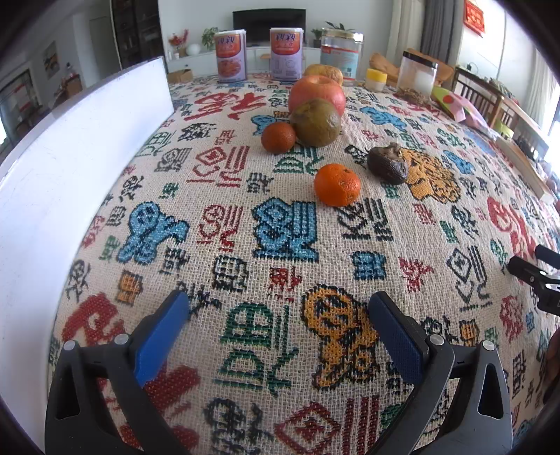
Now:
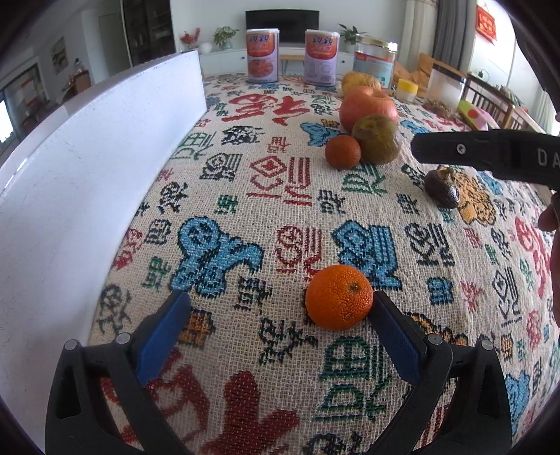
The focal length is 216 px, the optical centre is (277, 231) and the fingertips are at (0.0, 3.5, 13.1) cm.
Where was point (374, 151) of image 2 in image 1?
[309, 134]
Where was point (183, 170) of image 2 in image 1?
[143, 166]
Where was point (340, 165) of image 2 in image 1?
[273, 149]
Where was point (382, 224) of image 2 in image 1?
[307, 200]
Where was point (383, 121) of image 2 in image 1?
[317, 104]
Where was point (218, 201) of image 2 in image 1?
[163, 188]
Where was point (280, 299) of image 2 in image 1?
[195, 265]
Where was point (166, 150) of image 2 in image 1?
[131, 149]
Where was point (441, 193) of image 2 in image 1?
[382, 168]
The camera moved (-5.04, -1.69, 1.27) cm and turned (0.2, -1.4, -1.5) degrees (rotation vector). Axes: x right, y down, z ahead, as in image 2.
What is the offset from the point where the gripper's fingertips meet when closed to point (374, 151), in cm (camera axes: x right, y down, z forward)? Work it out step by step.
Same point in image 1: (309, 134)
Lens distortion: too large to triangulate
Estimated depth ≈ 16.8 cm
Right of the camera ≈ 8.6 cm
Down from the camera ≈ -7.1 cm
From the fingertips = (right, down, depth) - fingertips = (8.6, -7.1, 16.8) - (0.0, 3.5, 13.1) = (8.6, -10.6, 3.7) cm
If I closed now, would that point be between the fingertips? no
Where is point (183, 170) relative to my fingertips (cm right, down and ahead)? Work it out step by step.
Same point in image 1: (143, 166)
Lens distortion: too large to triangulate
Estimated depth ≈ 18.5 cm
Right of the camera ≈ -8.9 cm
Down from the camera ≈ -5.7 cm
From the fingertips = (right, down, depth) - fingertips = (-8.9, -5.7, 18.5) - (0.0, 3.5, 13.1) = (-8.9, -9.2, 5.4) cm
If I closed now, would that point be between the fingertips? no
